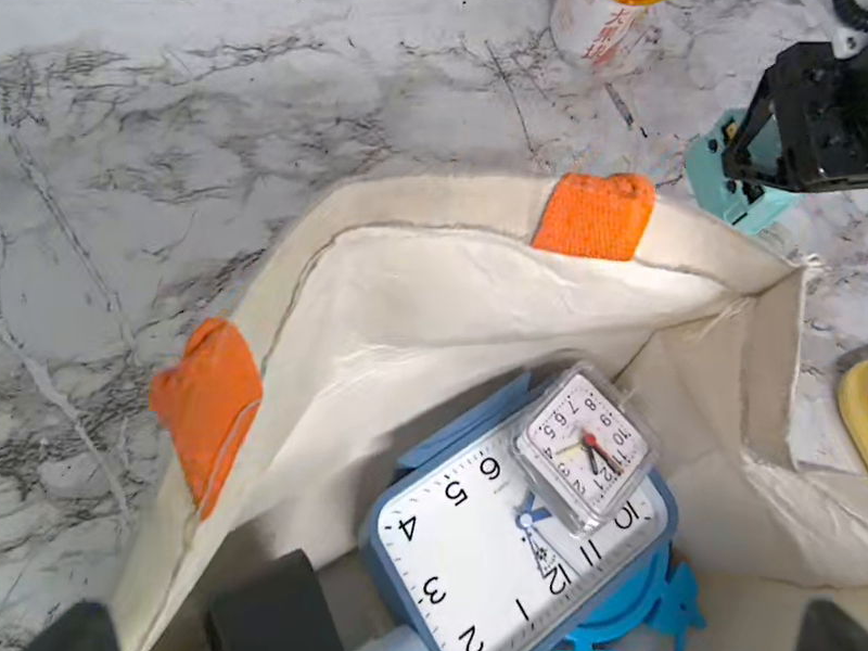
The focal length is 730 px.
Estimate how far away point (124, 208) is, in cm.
45.3
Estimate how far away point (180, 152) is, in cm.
48.0
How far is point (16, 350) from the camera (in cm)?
40.1
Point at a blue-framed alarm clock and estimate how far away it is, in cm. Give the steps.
Position in the image: (530, 517)
Edges: (369, 564), (675, 504)
Apparent size = √((675 − 369)² + (564 − 504)²) = 312 px
Real size ≈ 15.9 cm
Depth = focal length × real size / apparent size = 730 × 15.9 / 312 = 37.2 cm
